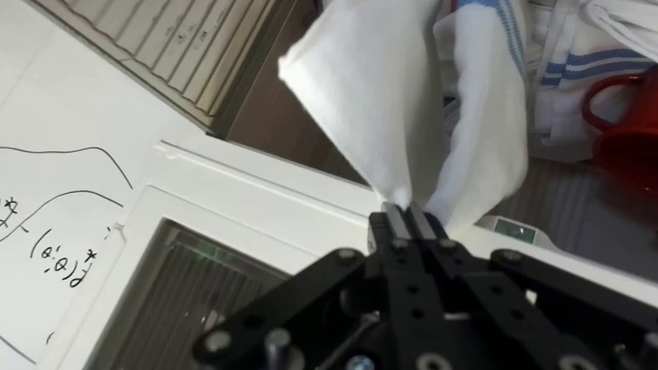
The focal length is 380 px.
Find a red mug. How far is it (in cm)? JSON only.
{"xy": [632, 129], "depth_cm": 27.3}
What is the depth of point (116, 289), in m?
0.235
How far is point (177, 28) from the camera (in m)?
0.222
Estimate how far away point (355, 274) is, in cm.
11.3
